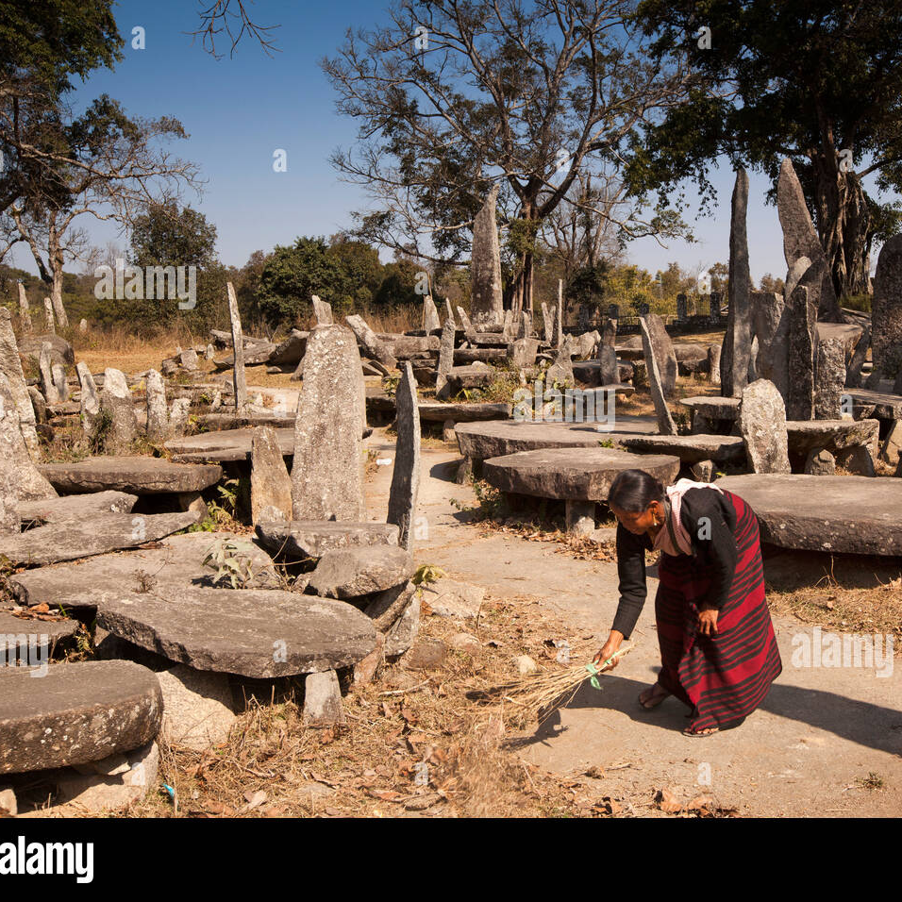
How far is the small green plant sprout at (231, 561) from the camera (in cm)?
435.5
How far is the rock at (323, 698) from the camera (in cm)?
373.8
